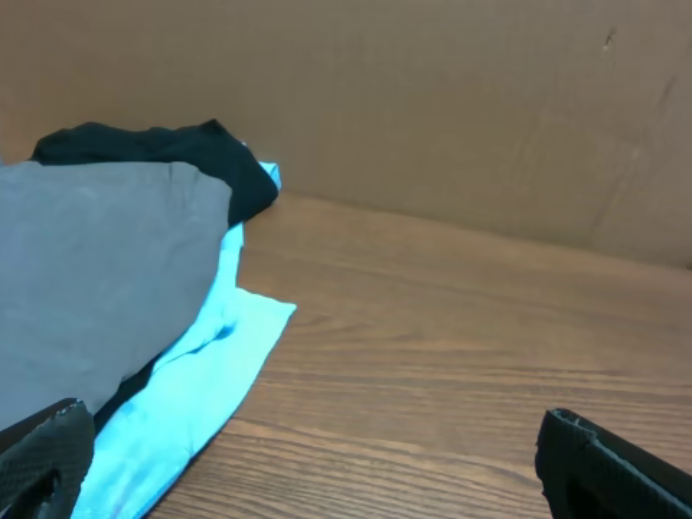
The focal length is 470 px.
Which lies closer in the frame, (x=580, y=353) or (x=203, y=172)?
(x=580, y=353)

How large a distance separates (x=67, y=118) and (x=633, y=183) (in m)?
0.736

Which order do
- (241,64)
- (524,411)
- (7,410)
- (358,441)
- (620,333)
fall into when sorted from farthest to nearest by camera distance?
(241,64), (620,333), (524,411), (358,441), (7,410)

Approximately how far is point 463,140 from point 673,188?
0.955 ft

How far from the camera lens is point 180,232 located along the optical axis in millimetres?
396

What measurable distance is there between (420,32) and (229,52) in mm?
218

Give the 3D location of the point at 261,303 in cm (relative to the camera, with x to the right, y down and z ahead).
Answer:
(-7.2, 3.7, 39.6)

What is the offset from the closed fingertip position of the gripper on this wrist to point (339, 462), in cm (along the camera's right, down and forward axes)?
(0.2, 8.9, 18.9)

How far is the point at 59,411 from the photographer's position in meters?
0.083

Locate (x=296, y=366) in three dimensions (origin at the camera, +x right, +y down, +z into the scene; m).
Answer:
(-0.037, 0.079, 0.345)

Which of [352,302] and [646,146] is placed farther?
[646,146]

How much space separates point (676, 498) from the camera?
0.209 feet

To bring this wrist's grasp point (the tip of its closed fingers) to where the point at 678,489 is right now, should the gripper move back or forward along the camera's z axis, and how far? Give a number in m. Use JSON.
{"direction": "back", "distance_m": 0.030}

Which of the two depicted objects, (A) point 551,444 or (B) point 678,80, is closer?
(A) point 551,444

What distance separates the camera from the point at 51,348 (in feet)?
0.843

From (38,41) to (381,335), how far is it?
0.523m

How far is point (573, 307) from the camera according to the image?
1.681 feet

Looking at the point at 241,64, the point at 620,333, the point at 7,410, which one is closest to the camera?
the point at 7,410

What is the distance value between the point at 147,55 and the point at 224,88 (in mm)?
95

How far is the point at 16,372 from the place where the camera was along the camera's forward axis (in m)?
0.239

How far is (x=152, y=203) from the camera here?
41.7cm

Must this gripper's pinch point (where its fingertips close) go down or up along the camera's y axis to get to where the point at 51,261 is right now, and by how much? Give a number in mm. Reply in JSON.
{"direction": "up", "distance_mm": 32}

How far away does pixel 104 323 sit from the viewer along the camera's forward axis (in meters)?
0.284

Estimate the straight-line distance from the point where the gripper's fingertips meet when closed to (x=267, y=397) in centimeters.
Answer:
23.2

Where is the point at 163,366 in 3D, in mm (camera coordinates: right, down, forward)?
(-116, 68, 291)

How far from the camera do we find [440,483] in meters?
0.288

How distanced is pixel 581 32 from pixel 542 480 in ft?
1.876
